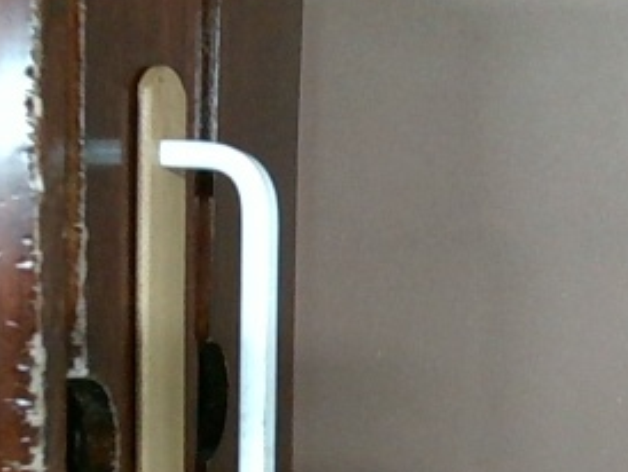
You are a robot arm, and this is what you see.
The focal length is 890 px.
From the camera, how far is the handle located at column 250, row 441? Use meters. Roughly 0.25 metres.
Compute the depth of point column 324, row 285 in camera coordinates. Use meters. Roughly 0.41 metres.
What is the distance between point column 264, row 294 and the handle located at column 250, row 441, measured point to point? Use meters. Roughly 0.04 metres.
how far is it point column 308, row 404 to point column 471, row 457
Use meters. Roughly 0.08 metres.
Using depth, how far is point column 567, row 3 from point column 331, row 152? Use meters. Roughly 0.12 metres.
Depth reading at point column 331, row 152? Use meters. Roughly 0.41 metres.
